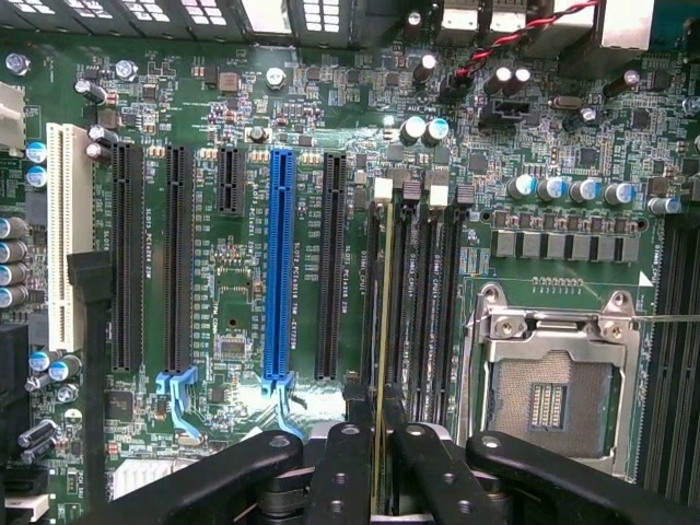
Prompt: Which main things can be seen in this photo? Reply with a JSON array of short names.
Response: ["green circuit board", "black expansion slots", "blue expansion slot", "white expansion slot", "memory slots", "CPU socket", "capacitors", "red and black wire", "black gripper"]

Prompt: If I'm looking through this camera, how far away is the point at column 618, row 254? I need it in m. Just the number.
Response: 0.175

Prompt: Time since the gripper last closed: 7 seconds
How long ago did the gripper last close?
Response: 7 seconds

Prompt: what depth is the point at column 206, row 21 at
I need it in m. Just the number.
Response: 0.153

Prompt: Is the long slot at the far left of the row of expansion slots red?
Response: No, it's white.

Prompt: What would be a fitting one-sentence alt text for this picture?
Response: A black gripper holds a thin strip over the memory slots of a green computer motherboard.

Prompt: please estimate depth for the silver square CPU socket at column 552, row 377
I need it in m. Just the number.
Response: 0.181

Prompt: Please report the distance between the lens and the white latch at column 382, row 188. I need it in m. Just the number.
Response: 0.156

